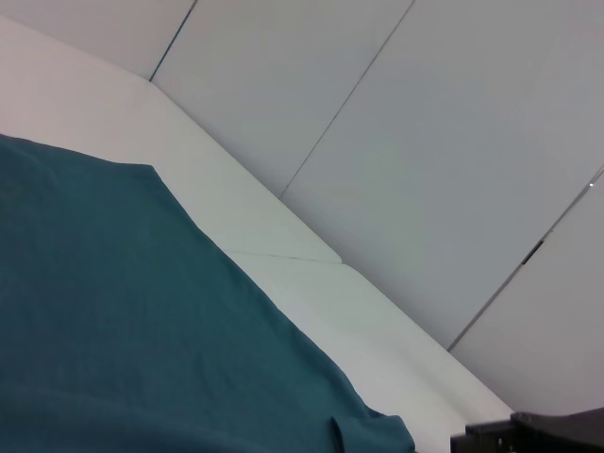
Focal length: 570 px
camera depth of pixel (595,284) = 76.2 cm.
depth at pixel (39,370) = 31.0 cm.
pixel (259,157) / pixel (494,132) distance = 41.6 cm.
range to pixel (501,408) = 75.0 cm.
